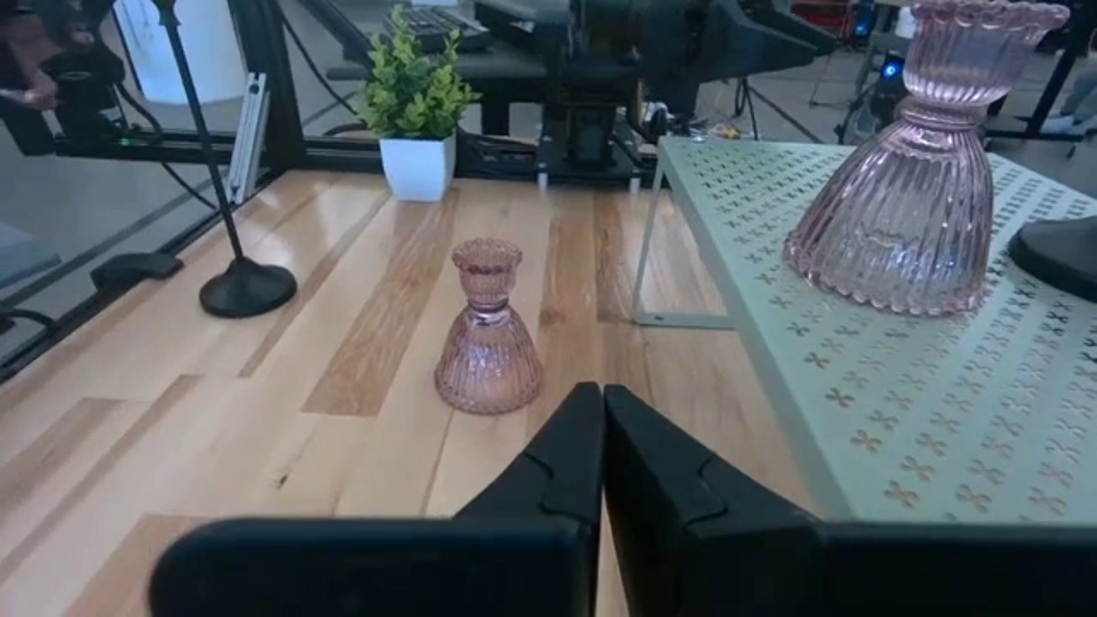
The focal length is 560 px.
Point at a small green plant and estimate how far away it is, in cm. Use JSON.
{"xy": [417, 95], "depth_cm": 52.5}
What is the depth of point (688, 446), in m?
0.077
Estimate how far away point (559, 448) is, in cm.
7.6
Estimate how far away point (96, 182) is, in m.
0.602
